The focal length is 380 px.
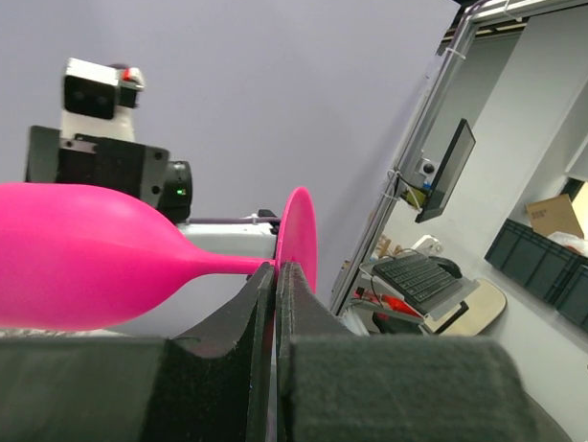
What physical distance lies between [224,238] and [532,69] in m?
3.34

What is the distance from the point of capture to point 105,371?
3.2 cm

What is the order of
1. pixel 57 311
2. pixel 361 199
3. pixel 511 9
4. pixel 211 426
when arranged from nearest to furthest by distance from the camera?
pixel 211 426
pixel 57 311
pixel 511 9
pixel 361 199

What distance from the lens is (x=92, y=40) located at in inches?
27.10

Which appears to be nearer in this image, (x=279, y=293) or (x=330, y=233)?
(x=279, y=293)

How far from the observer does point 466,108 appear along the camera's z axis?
3.53m

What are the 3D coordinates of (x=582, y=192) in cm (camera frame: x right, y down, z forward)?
(203.0, -20.2, 259.5)

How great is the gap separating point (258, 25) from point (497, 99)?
312.0 centimetres

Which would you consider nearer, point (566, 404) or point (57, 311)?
point (57, 311)

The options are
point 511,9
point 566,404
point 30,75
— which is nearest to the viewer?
point 511,9

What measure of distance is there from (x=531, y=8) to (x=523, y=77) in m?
2.89

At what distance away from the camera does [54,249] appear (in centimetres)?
16.7

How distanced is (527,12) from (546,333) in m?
2.20

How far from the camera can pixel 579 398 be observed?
1958 millimetres

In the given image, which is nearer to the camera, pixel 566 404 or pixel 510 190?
pixel 566 404

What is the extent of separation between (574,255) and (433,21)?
2012mm

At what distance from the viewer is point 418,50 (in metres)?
0.78

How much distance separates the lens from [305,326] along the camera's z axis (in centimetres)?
8.3

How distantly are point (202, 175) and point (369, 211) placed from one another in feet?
1.30

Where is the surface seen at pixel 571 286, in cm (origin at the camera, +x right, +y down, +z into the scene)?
(158.2, 37.1, 210.4)

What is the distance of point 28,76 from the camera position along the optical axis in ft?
2.29

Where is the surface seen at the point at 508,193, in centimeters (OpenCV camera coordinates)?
(161.7, -20.9, 279.1)

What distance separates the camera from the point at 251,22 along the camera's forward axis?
28.08 inches
